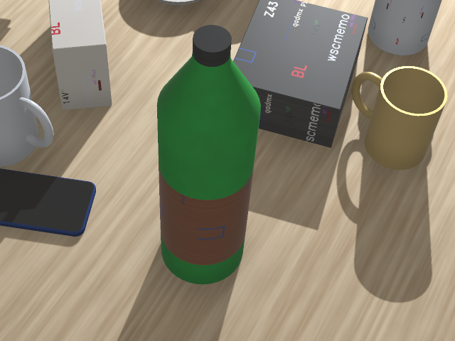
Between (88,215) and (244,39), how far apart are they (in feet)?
0.92

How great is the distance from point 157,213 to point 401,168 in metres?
0.29

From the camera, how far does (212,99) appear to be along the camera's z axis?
657 mm

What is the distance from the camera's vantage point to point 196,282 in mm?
858

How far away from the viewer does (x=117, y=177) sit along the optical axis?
0.94 metres

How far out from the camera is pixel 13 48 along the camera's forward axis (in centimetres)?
104.9

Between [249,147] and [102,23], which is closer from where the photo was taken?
[249,147]

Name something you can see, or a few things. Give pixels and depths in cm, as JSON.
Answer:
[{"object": "bottle", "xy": [206, 160], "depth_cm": 69.1}, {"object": "mug", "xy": [18, 112], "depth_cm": 88.9}]

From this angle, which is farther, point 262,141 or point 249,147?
point 262,141

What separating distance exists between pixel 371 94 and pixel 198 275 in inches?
13.61

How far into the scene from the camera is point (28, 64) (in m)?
1.03

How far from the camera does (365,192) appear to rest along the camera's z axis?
941mm

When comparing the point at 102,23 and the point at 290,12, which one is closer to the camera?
the point at 102,23

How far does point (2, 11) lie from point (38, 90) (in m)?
0.15

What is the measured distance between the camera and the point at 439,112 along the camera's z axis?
2.941 ft

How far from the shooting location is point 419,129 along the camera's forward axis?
905 mm

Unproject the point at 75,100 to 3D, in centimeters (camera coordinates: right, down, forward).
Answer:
(-18.1, -8.3, 98.1)

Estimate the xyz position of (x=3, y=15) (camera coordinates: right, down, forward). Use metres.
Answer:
(-0.293, -0.203, 1.084)
